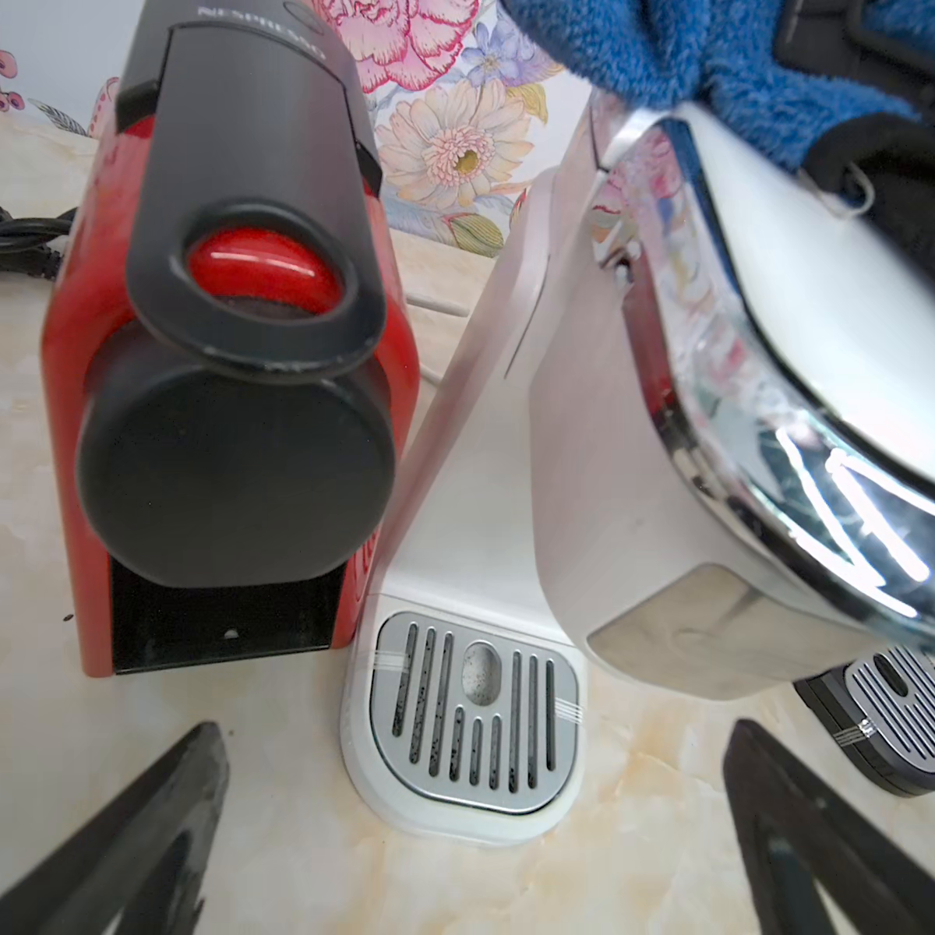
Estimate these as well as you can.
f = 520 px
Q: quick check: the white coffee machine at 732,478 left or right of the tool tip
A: To center on the white coffee machine at 732,478, the arm must translate right.
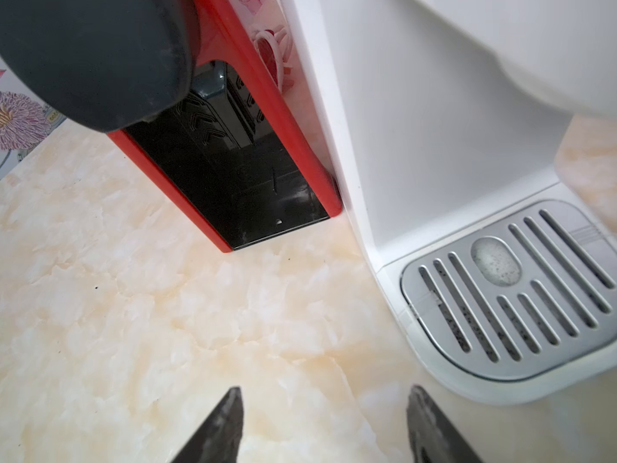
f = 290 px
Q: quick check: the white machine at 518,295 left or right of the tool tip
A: To center on the white machine at 518,295, the arm must translate right.
